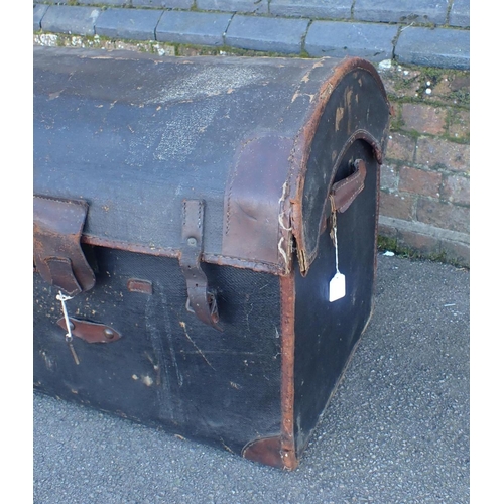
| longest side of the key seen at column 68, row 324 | 0.4 feet |
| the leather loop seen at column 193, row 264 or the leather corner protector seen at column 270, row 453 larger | the leather loop |
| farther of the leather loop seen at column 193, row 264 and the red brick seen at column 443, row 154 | the red brick |
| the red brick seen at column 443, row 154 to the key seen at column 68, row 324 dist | 3.1 feet |
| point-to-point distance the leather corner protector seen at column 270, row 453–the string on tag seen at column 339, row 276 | 1.1 feet |
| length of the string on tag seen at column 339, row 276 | 0.5 feet |
